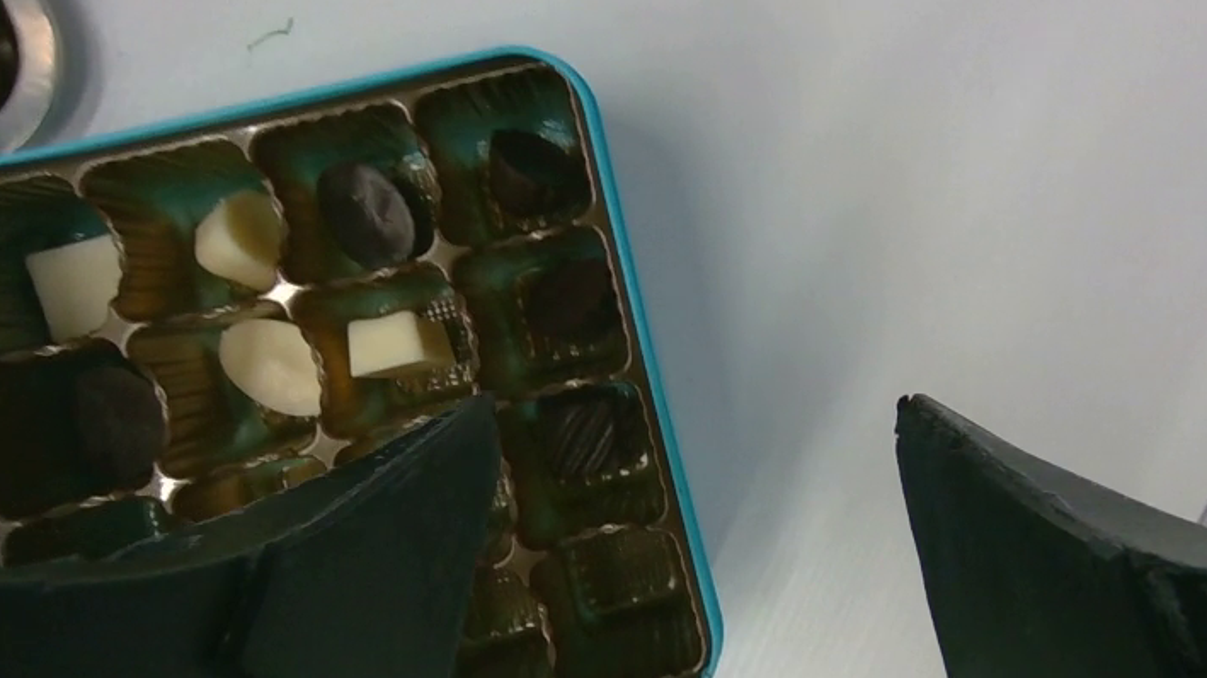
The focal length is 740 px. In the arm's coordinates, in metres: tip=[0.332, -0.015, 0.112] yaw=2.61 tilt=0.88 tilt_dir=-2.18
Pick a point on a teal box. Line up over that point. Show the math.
Teal box: pixel (657, 409)
Where the gripper would land: (668, 373)
Error right in the image: about -0.006 m
Error up in the image: about -0.006 m
Image right, in the arm's axes = (cos(yaw), sin(yaw)) = (cos(2.61), sin(2.61)) = (-0.862, 0.507)
Image up, in the arm's axes = (-sin(yaw), cos(yaw)) = (-0.507, -0.862)
Move = error right * image right + error up * image up = -0.006 * (-0.862, 0.507) + (-0.006) * (-0.507, -0.862) = (0.008, 0.002) m
New position = tip + move = (0.332, -0.015) + (0.008, 0.002) = (0.340, -0.013) m
Distance to move = sqrt(0.008^2 + 0.002^2) = 0.008 m
Lined up before moving (within 0.02 m)? 0.008 < 0.02, so yes
